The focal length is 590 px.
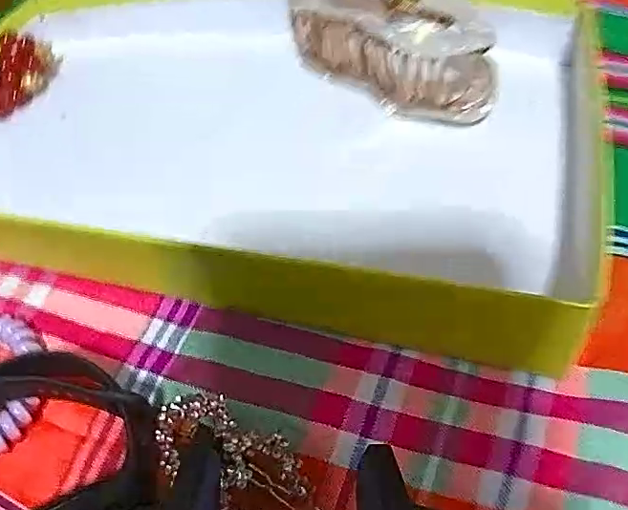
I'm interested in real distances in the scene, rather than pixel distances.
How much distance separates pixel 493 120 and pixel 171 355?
136mm

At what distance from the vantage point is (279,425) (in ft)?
0.47

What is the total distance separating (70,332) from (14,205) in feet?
0.24

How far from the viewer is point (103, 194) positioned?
0.20 meters

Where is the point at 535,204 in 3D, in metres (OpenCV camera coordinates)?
(0.069, -0.017, 0.175)

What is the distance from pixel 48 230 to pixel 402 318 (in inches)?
4.04

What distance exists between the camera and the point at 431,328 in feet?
0.46

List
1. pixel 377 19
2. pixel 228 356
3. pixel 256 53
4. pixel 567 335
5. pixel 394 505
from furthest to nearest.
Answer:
pixel 256 53 > pixel 377 19 > pixel 228 356 > pixel 567 335 > pixel 394 505

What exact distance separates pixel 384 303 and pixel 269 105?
0.377 feet

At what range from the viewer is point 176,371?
155 mm

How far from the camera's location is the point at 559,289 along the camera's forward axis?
0.498ft

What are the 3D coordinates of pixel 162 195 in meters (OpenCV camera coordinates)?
(-0.052, -0.021, 0.199)

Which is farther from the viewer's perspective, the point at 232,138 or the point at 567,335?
the point at 232,138

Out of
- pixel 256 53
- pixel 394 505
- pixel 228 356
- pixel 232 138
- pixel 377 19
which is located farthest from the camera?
pixel 256 53

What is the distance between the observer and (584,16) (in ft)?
0.62

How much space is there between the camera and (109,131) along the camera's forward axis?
229 mm

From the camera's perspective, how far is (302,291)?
144 mm

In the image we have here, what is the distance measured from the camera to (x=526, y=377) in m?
0.14

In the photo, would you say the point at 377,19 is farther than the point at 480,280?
Yes

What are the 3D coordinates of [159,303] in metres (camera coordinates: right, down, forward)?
(-0.046, 0.014, 0.172)

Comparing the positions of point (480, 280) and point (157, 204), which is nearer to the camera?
point (480, 280)

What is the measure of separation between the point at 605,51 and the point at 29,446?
0.27 metres
